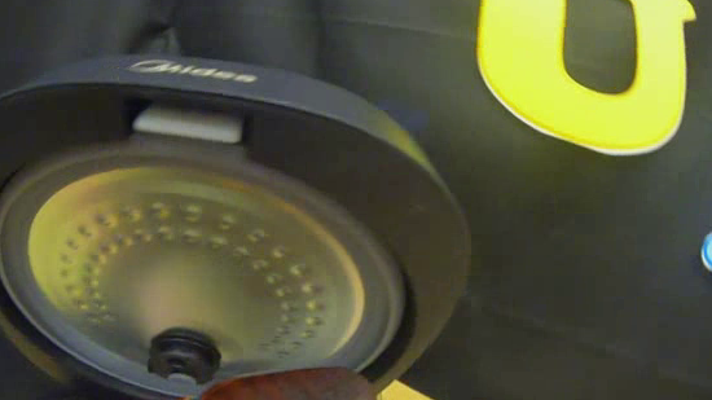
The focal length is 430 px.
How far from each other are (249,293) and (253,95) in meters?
0.11

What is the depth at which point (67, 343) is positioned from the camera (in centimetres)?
18.3

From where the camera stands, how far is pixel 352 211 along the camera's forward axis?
13.3cm

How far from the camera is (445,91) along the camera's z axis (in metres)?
0.57

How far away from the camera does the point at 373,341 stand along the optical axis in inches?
7.38

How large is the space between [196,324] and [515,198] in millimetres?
443

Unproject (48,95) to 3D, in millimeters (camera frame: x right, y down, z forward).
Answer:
(-88, -39, 96)

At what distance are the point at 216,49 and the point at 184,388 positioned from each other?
60.0cm

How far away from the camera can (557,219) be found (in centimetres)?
48.5

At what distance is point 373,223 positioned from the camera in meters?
0.13

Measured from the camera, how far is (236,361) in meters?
0.21

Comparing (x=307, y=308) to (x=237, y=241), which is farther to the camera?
(x=307, y=308)

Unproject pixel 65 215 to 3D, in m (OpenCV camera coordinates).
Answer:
(-0.117, 0.005, 0.140)

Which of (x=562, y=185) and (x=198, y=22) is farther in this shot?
(x=198, y=22)

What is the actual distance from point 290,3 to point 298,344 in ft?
2.01

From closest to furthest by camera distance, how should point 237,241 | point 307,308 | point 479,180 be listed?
point 237,241 → point 307,308 → point 479,180

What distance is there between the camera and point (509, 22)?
0.48 m
